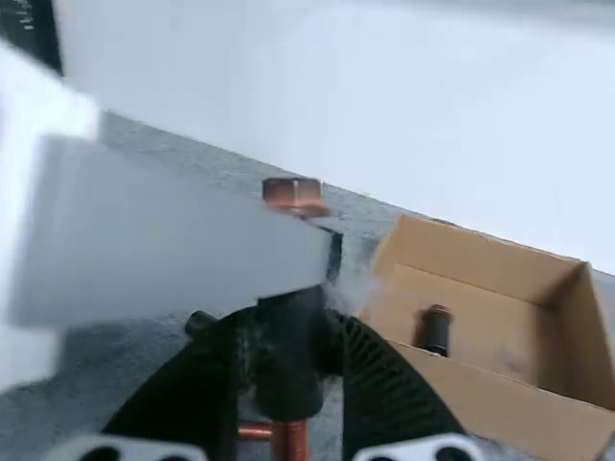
Q: Tell me if the black sleeve at <288, 336> is beyond 5 centimetres from the camera.
[1] No [2] Yes
A: 2
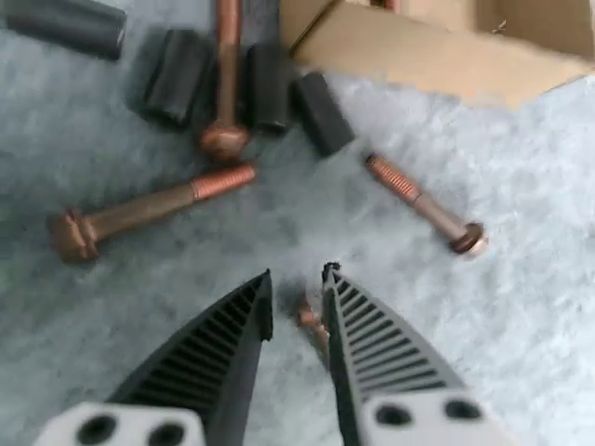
Q: Tell me if the spot at pixel <454, 115> is beyond 50 centimetres from the camera.
[1] No [2] Yes
A: 1
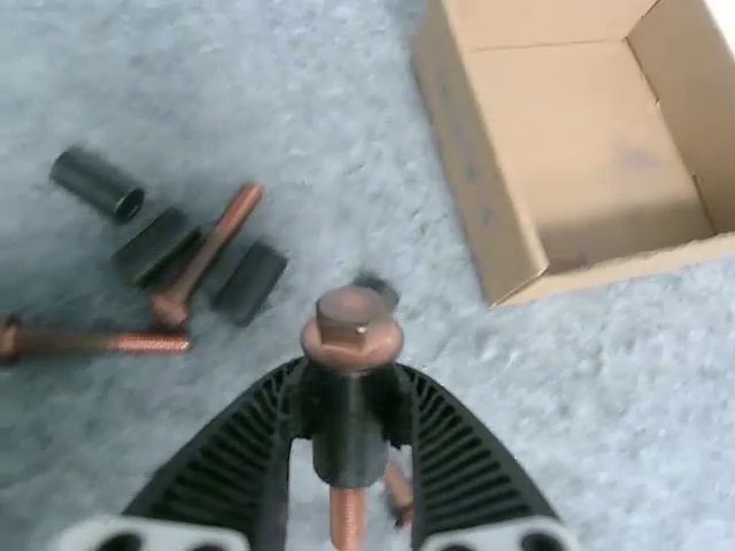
Q: Tell me if the black-sleeved copper bolt at <350, 330> is beyond 3.9 centimetres from the camera.
[1] Yes [2] No
A: 1
